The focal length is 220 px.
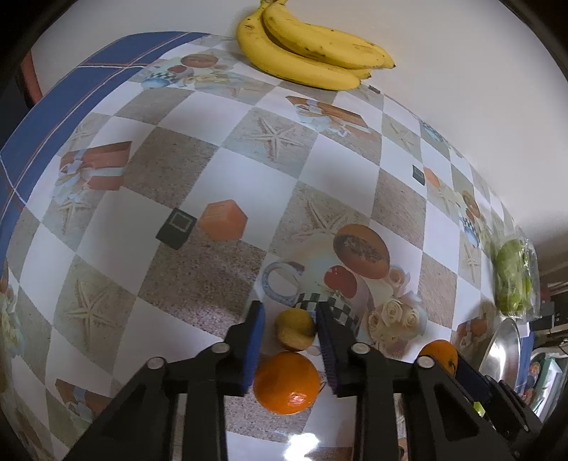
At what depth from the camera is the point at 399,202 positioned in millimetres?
187

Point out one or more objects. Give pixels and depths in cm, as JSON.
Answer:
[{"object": "orange", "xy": [286, 383], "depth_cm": 9.2}, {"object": "small yellow-brown fruit", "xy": [295, 329], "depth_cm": 11.1}]

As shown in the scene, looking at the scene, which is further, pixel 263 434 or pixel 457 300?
pixel 457 300

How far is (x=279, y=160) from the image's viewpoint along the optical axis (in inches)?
6.38

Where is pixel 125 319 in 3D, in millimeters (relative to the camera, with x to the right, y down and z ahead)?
(-103, 45, 105)

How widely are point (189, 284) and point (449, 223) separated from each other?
269mm

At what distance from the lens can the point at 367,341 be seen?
0.468 ft

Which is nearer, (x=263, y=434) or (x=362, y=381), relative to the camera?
(x=362, y=381)

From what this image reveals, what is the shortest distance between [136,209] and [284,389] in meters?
0.146

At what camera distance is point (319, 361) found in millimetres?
131

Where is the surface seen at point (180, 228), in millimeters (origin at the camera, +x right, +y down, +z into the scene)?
(-70, -14, 130)

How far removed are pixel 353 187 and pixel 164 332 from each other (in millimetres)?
179

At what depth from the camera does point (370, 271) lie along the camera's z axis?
0.158 m

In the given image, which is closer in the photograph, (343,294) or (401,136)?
(343,294)

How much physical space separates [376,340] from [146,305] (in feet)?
0.531

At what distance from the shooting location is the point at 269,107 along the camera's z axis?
17.9 centimetres

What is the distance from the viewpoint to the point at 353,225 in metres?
0.164

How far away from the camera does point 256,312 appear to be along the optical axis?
10.5 cm
